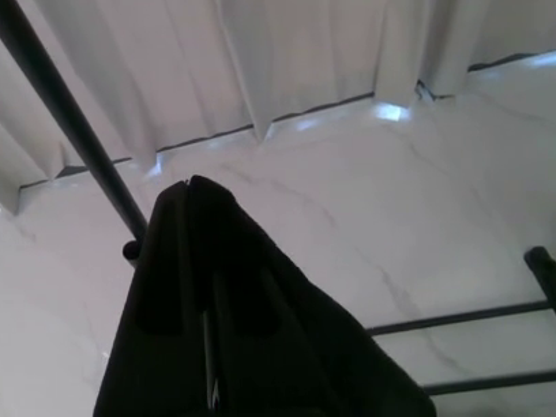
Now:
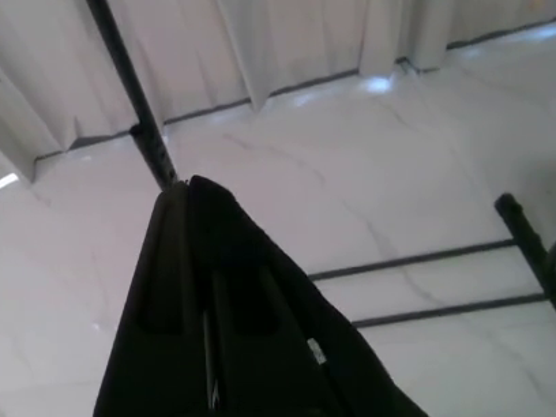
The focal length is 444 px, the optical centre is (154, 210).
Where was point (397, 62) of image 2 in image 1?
[415, 86]
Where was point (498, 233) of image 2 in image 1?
[530, 293]
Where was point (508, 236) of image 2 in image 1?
[542, 297]
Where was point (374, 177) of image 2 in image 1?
[389, 221]
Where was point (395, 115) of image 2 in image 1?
[411, 147]
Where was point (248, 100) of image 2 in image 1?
[250, 126]
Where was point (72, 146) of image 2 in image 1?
[59, 175]
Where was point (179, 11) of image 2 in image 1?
[173, 37]
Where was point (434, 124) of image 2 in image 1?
[453, 160]
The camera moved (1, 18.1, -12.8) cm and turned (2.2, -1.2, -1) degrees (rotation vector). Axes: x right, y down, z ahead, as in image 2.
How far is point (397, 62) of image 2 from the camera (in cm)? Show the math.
In image 1: (415, 86)
Lens distortion: small
Corrected for the turn = (415, 86) rotated by (-2.2, 1.2, 1) degrees = (427, 107)
Parallax in y = 107 - 62 = 45 px
Pixels from centre = 107 - 210 = -103 px
Depth = (focal length × move down - pixels from centre × move ahead) / parallax = (444 × 18.1 - (-103) × (-12.8)) / 45 = (8036.4 - 1318.4) / 45 = 6718 / 45 = 149.3 cm
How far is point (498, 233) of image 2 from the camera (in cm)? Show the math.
In image 1: (530, 293)
Lens distortion: small
Corrected for the turn = (530, 293) rotated by (-2.2, 1.2, 1) degrees = (548, 319)
Parallax in y = 319 - 233 = 86 px
Pixels from centre = 319 - 210 = 109 px
Depth = (focal length × move down - pixels from centre × move ahead) / parallax = (444 × 18.1 - 109 × (-12.8)) / 86 = (8036.4 - (-1395.2)) / 86 = 9431.6 / 86 = 109.7 cm
